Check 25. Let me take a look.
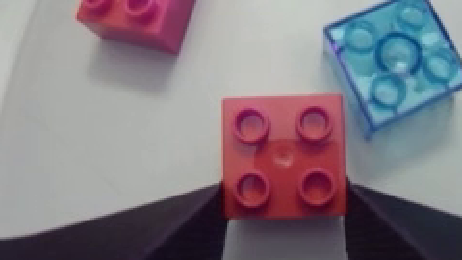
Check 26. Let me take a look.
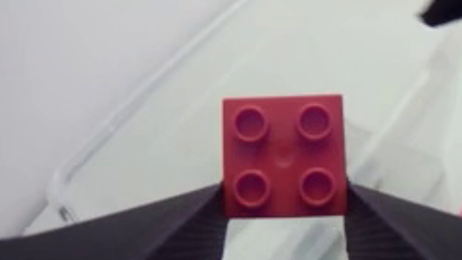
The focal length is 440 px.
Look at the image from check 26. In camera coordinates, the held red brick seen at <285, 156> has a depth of 4 in.
